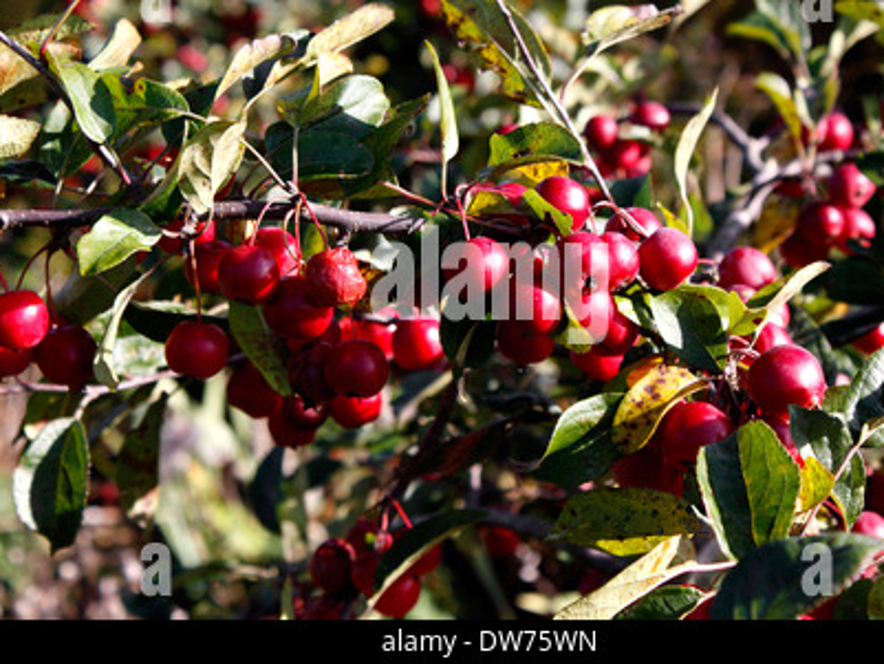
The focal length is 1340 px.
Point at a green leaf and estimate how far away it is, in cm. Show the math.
Position in the image: (792, 576)
Endpoints: (710, 607), (882, 541)
Span in pixels = sqrt((882 - 710)**2 + (607 - 541)**2) = 184 px
Real span ~ 4.3 cm
Depth = focal length * real span / span in pixels = 1340 * 4.3 / 184 = 31.3 cm
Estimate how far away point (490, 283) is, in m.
0.37
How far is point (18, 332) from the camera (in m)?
0.40
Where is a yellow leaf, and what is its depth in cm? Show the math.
Position in the image: (649, 400)
Endpoints: (613, 444), (677, 367)
Span in pixels = sqrt((677 - 613)**2 + (444 - 367)**2) = 100 px
Real span ~ 2.8 cm
Depth = focal length * real span / span in pixels = 1340 * 2.8 / 100 = 37.5 cm
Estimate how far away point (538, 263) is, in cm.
38.2
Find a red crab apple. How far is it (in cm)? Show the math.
Position in the image: (785, 380)
Endpoints: (748, 382), (823, 376)
Span in pixels = sqrt((823 - 748)**2 + (382 - 376)**2) = 75 px
Real span ~ 2.0 cm
Depth = focal length * real span / span in pixels = 1340 * 2.0 / 75 = 35.7 cm
